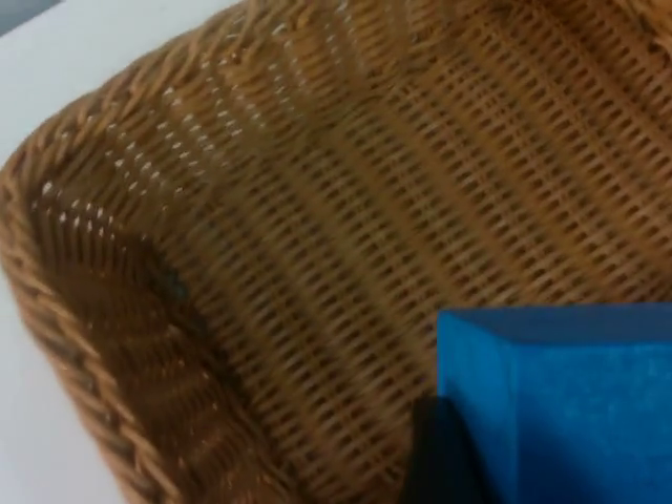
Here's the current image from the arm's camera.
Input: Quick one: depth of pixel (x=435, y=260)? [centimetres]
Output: 25 centimetres
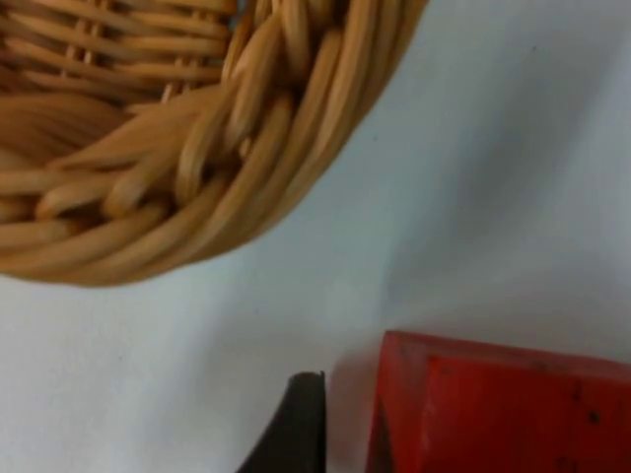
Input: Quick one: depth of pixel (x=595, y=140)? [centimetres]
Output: 13 centimetres
